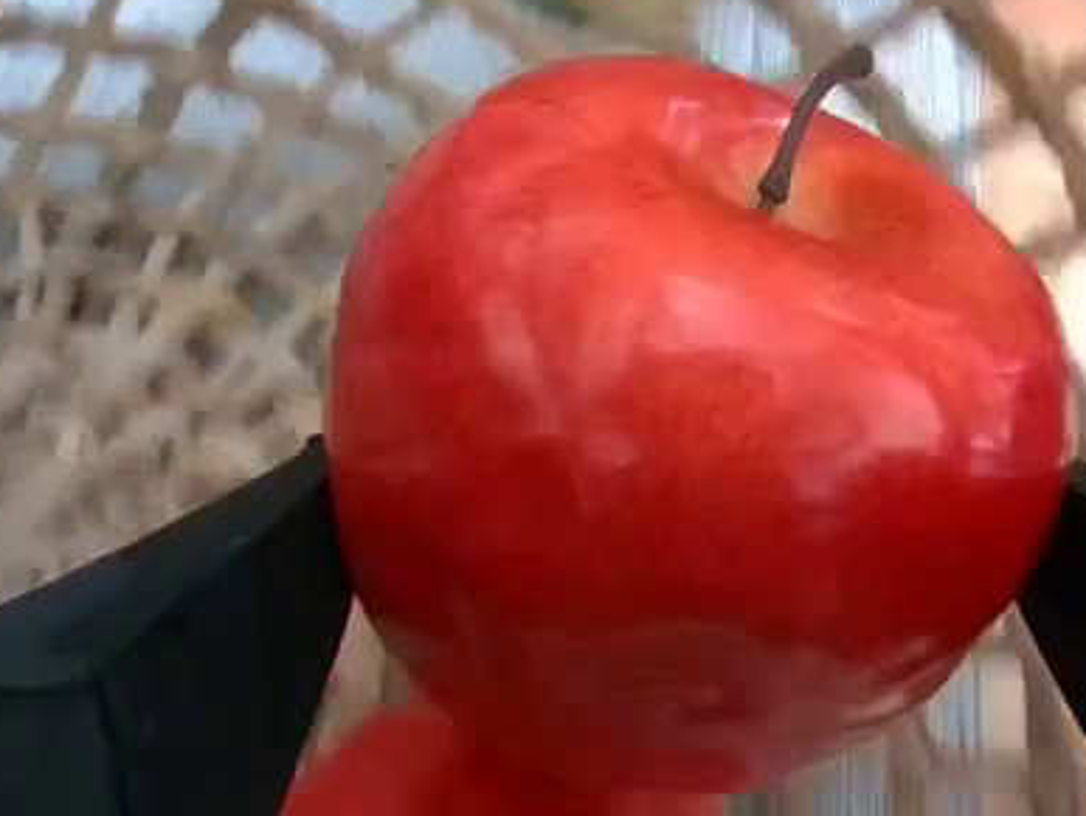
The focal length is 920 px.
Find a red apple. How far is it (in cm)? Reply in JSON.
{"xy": [701, 406], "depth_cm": 7.6}
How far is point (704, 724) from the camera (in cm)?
8.8
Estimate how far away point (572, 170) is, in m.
0.087
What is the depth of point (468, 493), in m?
0.080
